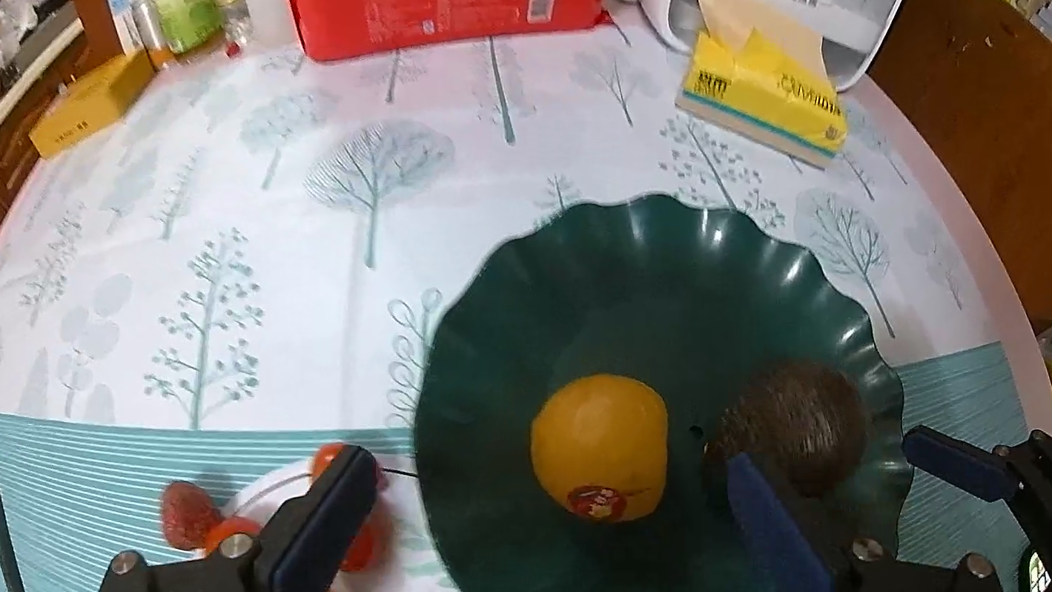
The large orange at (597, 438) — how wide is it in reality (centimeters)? Something like 4.7 cm.
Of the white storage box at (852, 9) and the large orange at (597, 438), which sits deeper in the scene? The more distant is the white storage box.
